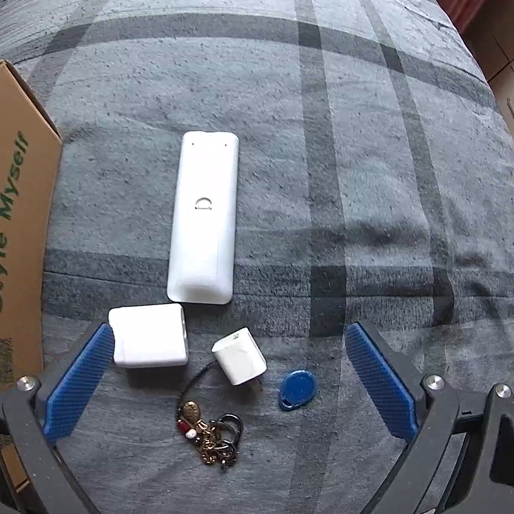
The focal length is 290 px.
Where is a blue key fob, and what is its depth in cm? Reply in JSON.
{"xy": [296, 388], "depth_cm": 18.1}
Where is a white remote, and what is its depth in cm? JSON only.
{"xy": [204, 216], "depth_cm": 19.7}
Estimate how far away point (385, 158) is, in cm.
22.8
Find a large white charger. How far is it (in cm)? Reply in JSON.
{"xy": [150, 335], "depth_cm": 17.0}
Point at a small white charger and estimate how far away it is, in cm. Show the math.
Position in the image: (239, 356)
Edges: (221, 368), (258, 347)
Size in the image = √((258 - 221)² + (368 - 347)²) = 43 px
True size ≈ 2.7 cm
Depth = focal length × true size / size in the image = 290 × 2.7 / 43 = 18.2 cm
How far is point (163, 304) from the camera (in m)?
0.195
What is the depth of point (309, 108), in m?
0.236
